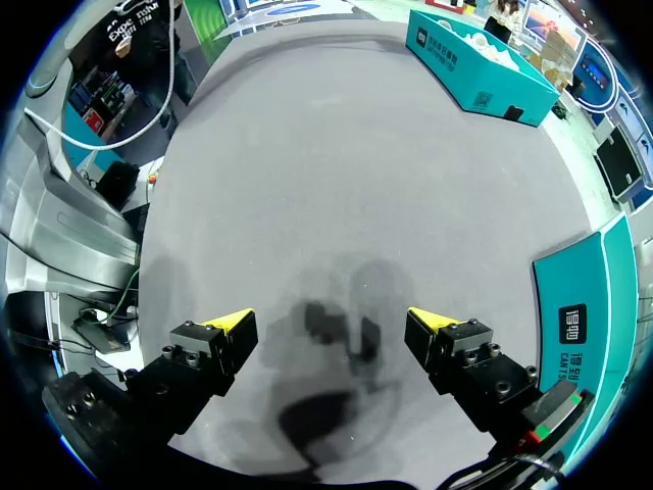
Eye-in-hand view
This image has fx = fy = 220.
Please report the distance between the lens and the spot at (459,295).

I'd say 22.3 cm.

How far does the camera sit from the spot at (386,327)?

It's about 21.9 cm away.

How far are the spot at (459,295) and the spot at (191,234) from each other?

Approximately 37.1 cm.

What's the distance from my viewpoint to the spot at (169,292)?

That's 24.1 cm.

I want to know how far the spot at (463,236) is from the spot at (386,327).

About 15.5 cm apart.

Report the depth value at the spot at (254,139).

32.0 cm, roughly.

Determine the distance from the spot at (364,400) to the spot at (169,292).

approx 29.5 cm

